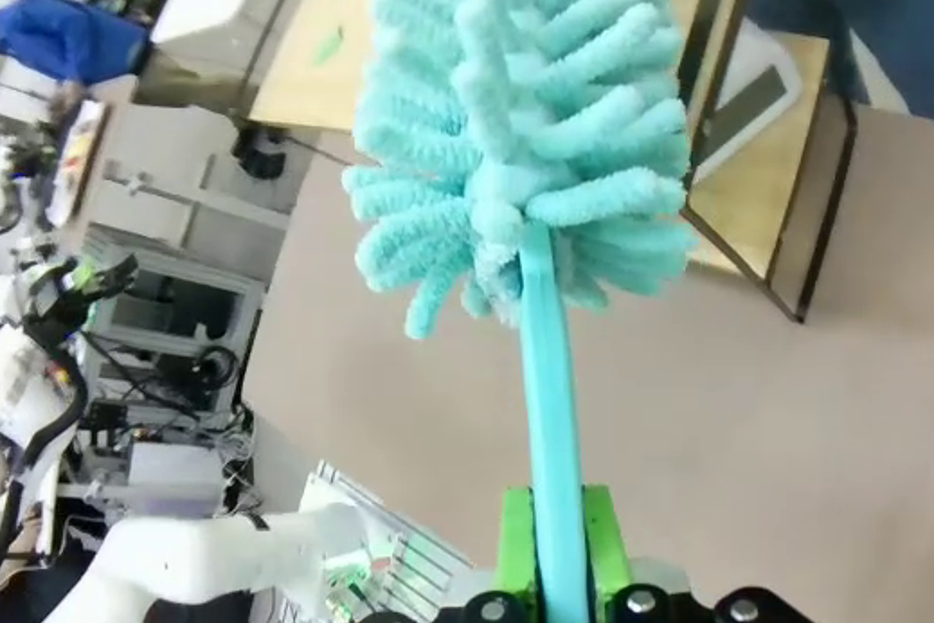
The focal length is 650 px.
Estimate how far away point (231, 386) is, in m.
2.332
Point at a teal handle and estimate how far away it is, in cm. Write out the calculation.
Location: (549, 388)
Opposite edges: (533, 490), (581, 487)
Size in the image = √((581 − 533)² + (490 − 487)²) = 48 px
Physical size ≈ 1.0 cm
Depth = focal length × physical size ÷ size in the image = 650 × 1.0 ÷ 48 = 13.5 cm
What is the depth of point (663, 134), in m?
0.149
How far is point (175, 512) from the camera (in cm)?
223.9
